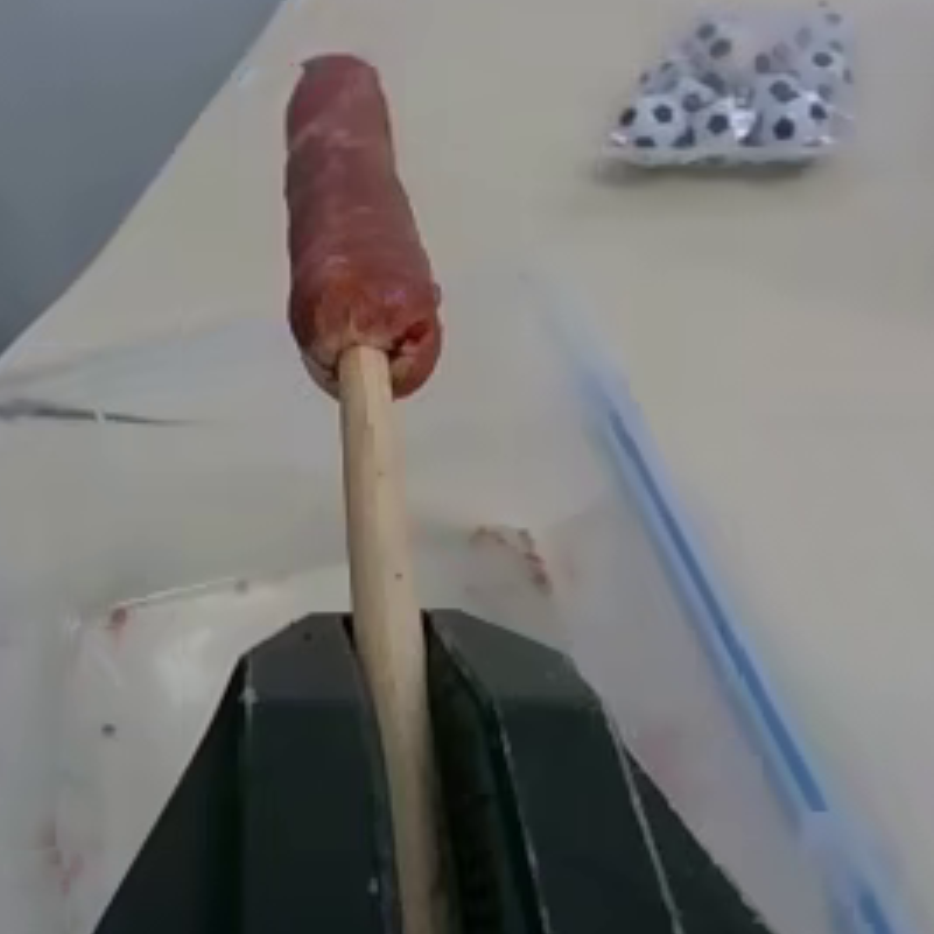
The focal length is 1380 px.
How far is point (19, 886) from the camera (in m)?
0.271
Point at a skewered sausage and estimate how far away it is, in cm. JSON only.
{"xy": [355, 222], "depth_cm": 13.9}
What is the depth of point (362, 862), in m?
0.067
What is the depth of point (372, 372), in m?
0.124
